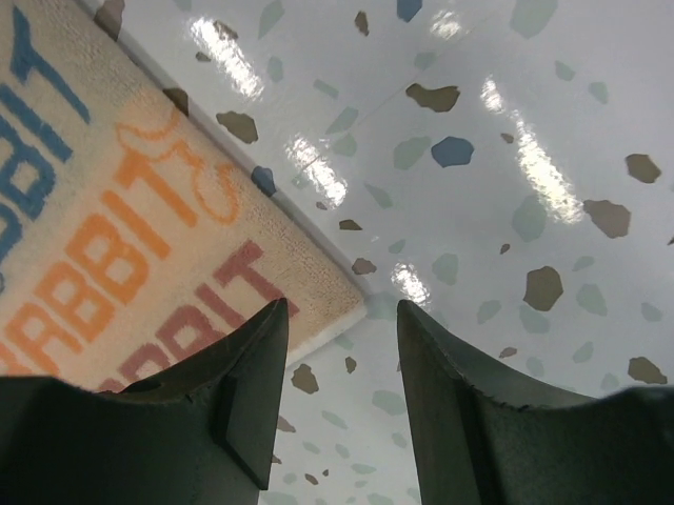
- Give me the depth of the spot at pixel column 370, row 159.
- Estimated at 6.6 in.
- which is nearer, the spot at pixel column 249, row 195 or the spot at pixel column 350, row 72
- I'd say the spot at pixel column 350, row 72.
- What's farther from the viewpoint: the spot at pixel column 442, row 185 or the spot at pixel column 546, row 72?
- The spot at pixel column 442, row 185 is further.
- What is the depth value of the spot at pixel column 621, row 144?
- 5.8 in from the camera.
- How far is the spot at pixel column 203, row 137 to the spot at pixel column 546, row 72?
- Roughly 5.3 in.
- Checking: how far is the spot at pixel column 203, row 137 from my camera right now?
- The camera is 7.0 in from the spot at pixel column 203, row 137.
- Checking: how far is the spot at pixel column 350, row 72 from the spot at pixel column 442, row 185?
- Close to 2.2 in.
